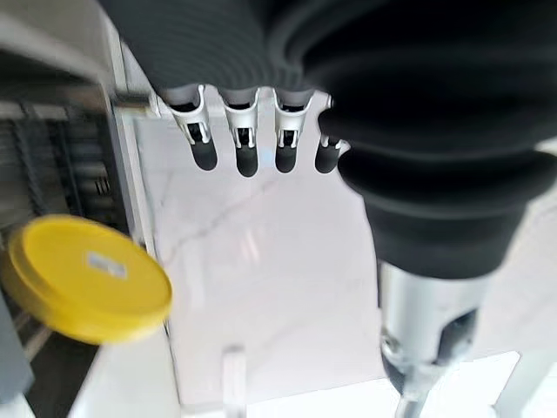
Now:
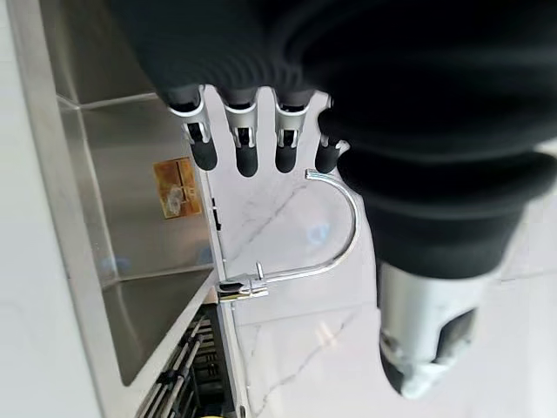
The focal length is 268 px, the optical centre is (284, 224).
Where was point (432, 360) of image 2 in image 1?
on the gripper
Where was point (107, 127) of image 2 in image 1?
out of view
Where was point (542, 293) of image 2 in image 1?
hidden
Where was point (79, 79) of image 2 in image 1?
out of view
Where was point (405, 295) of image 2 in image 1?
on the gripper
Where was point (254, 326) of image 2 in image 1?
[166, 172]
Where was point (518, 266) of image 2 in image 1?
hidden
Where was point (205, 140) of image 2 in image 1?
on the gripper
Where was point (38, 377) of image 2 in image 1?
out of view
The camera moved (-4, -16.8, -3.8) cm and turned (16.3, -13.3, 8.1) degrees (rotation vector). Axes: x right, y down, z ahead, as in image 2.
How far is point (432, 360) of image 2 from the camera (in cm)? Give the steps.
Match in image 1: it moves with the camera, so can't triangulate
Estimated depth ≈ 7.1 cm
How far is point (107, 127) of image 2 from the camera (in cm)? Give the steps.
Match in image 1: out of view, so can't triangulate
Estimated depth ≈ 50.8 cm
